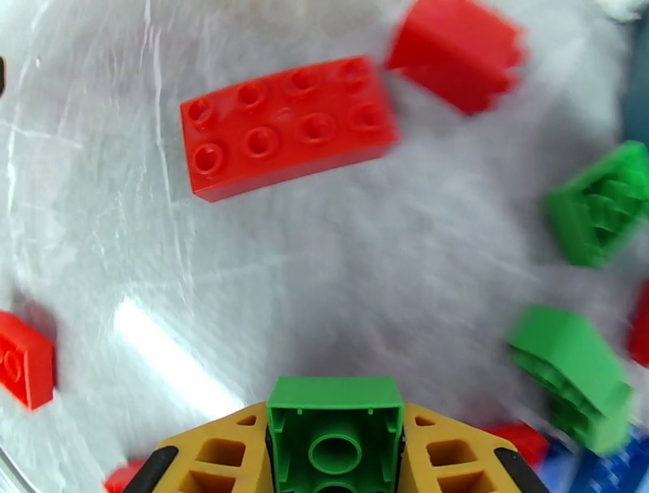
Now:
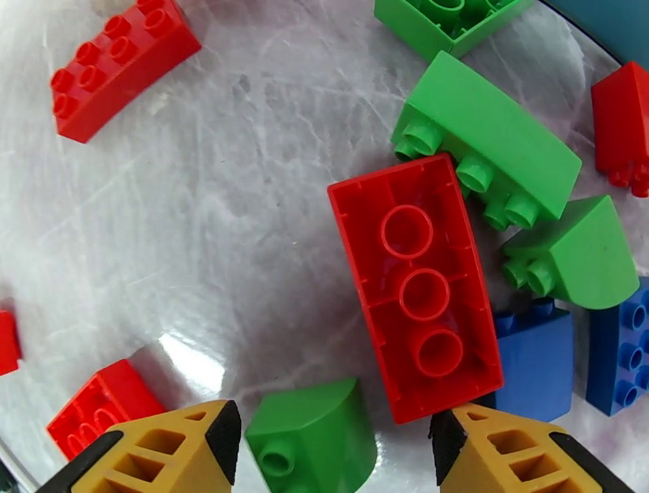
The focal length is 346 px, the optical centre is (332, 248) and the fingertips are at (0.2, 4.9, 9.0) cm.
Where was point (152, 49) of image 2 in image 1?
[354, 151]
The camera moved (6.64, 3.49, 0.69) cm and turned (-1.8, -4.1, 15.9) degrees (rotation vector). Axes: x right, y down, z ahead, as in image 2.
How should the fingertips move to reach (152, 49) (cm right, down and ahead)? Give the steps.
In image 1: (354, 151)
Lens distortion: too large to triangulate
Depth ~ 8.8 cm
Right of the camera ~ -6.2 cm
Down from the camera ~ -6.8 cm
From the fingertips = (right, down, depth) - fingertips = (-6.2, -6.8, 8.8) - (0.2, 4.9, 9.0) = (-6.4, -11.7, -0.2) cm
Is that point where the fingertips would close? no
